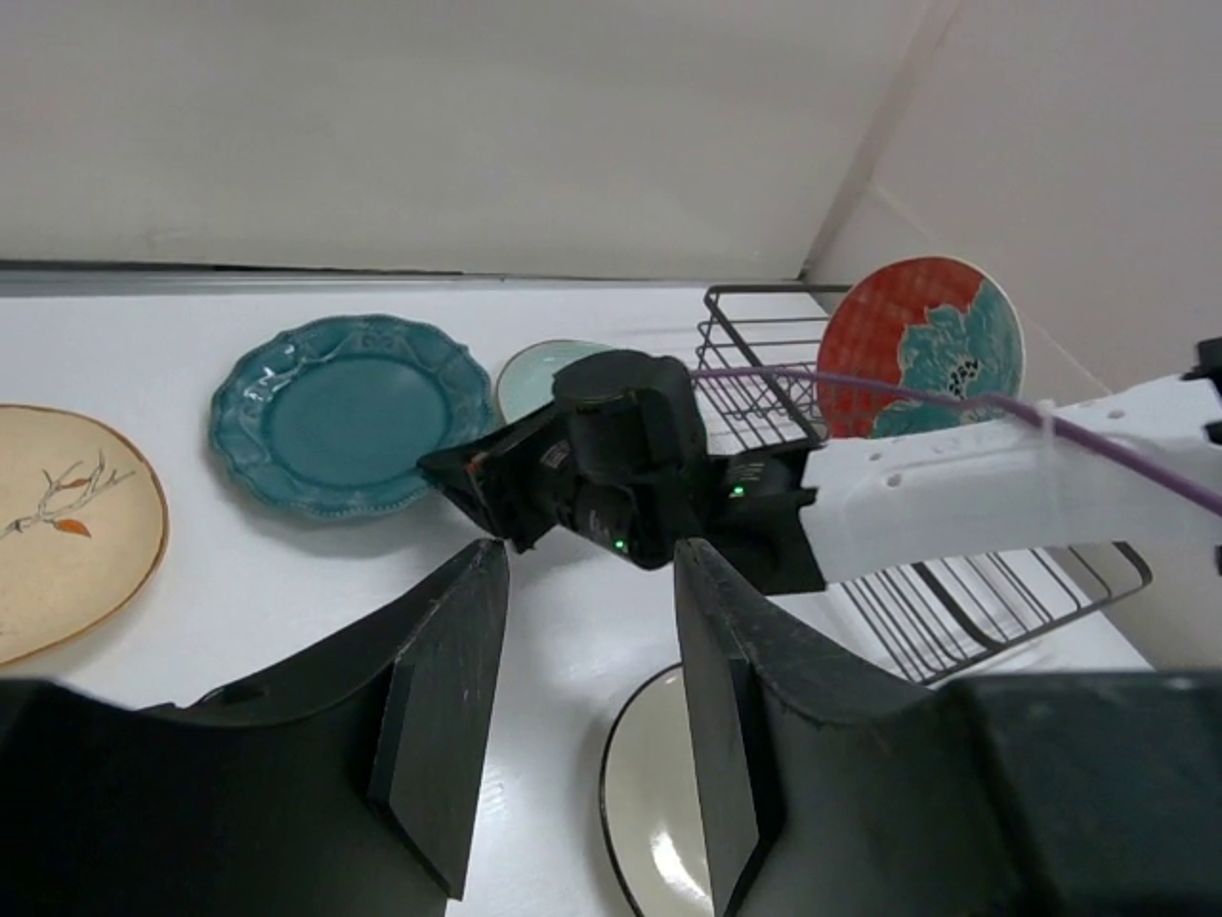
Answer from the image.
Q1. Is a right pan the correct fix for the dark teal scalloped plate @ (x=329, y=411) being off-centre?
A1. no

Q2. Viewed in portrait after an anticlockwise quarter-turn, does the teal flower @ (x=965, y=354) lie toward the bottom or top?
A2. top

Q3. The teal flower @ (x=965, y=354) would fall on which page of a book spread, left or right, if the image is printed mirrored?
A3. left

